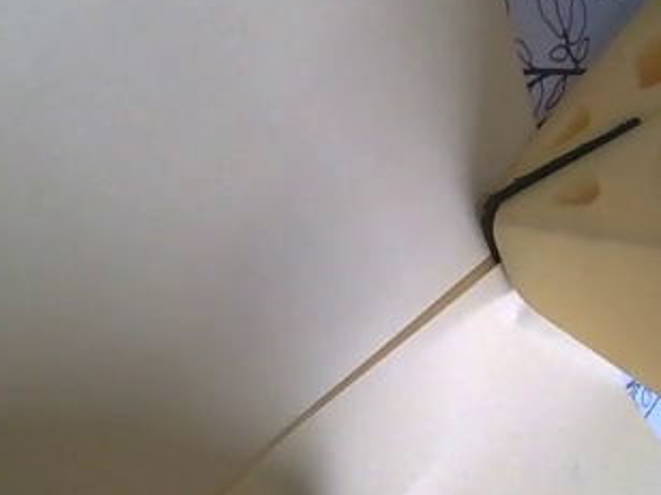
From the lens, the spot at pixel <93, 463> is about 0.079 m away.
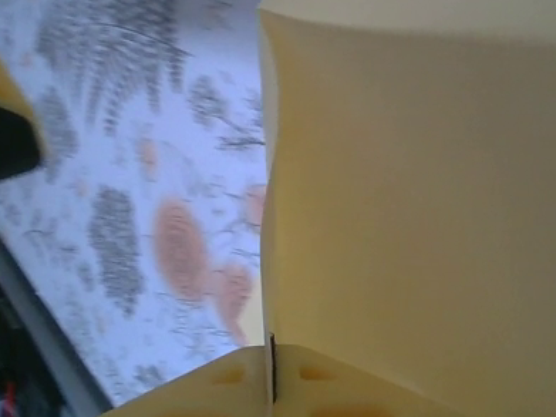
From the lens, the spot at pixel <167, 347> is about 0.238 m away.
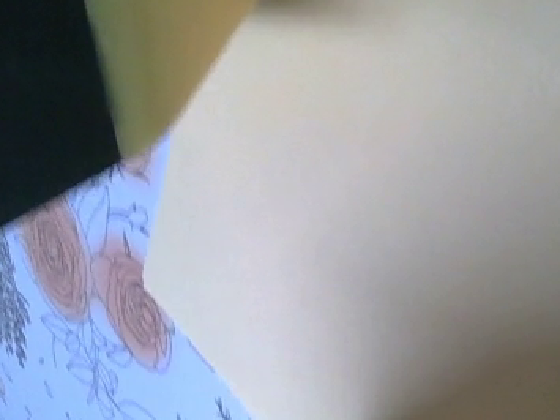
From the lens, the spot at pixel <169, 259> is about 0.123 m away.
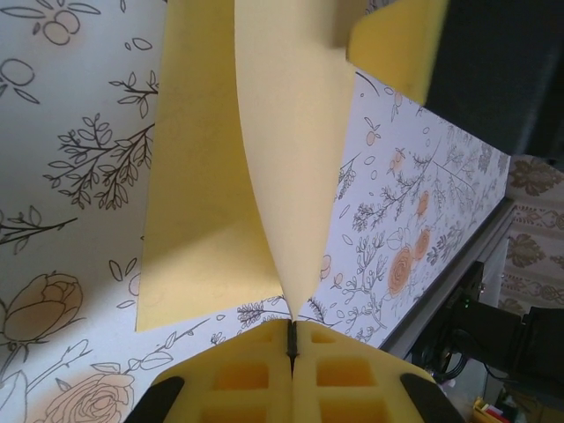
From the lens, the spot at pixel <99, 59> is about 0.086 m away.
